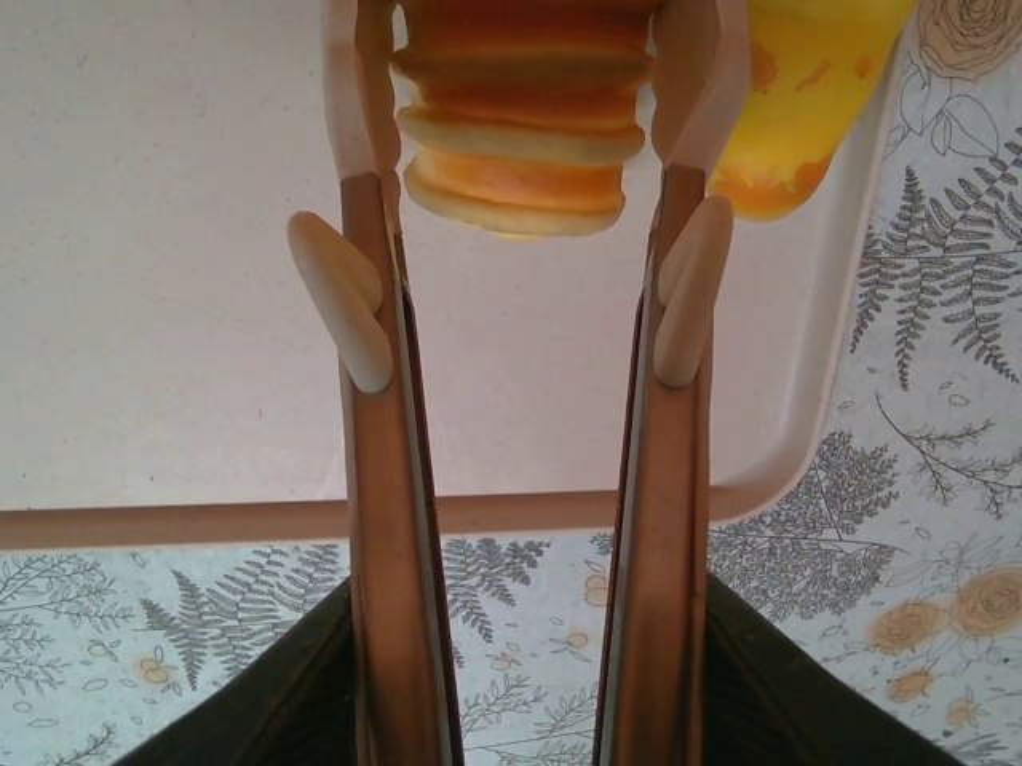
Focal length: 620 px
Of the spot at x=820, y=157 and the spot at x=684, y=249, the spot at x=684, y=249 is higher.
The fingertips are 0.117 meters off the work surface.
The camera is 0.191 meters above the work surface.
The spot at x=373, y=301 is 0.106 meters above the work surface.
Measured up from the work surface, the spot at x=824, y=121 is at 0.033 meters.
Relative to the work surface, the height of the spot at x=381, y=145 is 0.082 meters.
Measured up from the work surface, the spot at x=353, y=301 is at 0.110 meters.
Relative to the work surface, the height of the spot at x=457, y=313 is 0.000 meters.
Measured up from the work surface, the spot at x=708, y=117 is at 0.085 meters.
